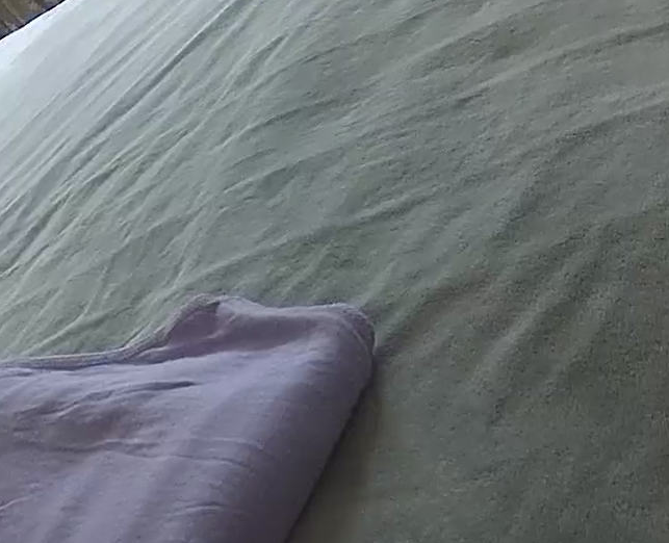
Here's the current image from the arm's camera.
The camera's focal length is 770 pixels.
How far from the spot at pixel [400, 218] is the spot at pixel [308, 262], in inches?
Approximately 1.5 in
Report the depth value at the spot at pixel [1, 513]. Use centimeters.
Approximately 21.4 cm
